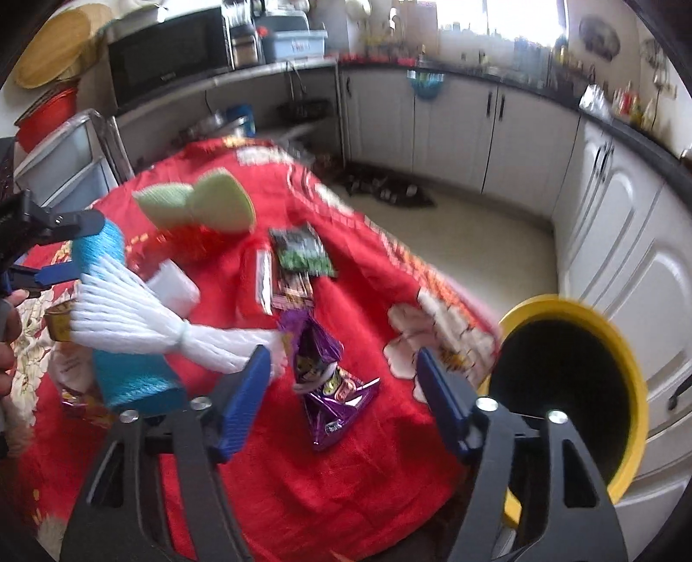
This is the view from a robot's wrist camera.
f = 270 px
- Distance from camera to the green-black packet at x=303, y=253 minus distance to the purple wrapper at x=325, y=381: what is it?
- 8.1 centimeters
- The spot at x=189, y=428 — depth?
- 5.7 centimeters
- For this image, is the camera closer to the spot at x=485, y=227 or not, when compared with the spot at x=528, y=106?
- no
